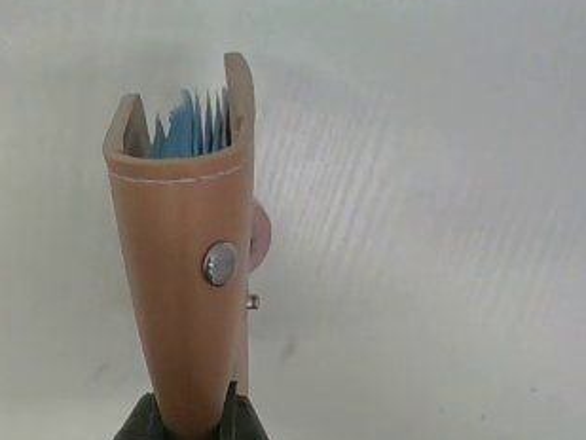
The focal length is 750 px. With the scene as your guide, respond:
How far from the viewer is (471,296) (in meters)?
0.251

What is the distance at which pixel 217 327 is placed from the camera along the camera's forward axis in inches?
4.41

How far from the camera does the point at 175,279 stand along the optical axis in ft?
0.353

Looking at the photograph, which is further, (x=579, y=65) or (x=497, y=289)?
(x=497, y=289)

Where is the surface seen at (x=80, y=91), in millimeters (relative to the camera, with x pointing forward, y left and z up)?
(204, 58, 35)

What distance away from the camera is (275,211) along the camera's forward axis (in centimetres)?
22.7

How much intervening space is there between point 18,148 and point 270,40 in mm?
76

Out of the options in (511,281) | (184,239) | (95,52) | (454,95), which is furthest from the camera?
(511,281)

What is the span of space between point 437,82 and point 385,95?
0.050ft

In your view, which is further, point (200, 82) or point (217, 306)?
point (200, 82)

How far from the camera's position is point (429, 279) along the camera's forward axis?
0.245 meters

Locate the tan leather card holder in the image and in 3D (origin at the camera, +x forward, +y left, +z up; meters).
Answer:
[183,264], at (0.107, 0.016, -0.006)

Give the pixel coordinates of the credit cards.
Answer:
(192, 122)

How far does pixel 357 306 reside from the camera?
245mm

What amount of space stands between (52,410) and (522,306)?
0.532 ft

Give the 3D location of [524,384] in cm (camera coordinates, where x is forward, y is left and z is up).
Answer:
(26.9, -8.3, -5.9)

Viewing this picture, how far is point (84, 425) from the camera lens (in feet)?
0.796

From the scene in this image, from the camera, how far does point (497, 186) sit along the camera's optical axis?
238mm

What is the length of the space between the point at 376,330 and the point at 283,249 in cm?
4.5
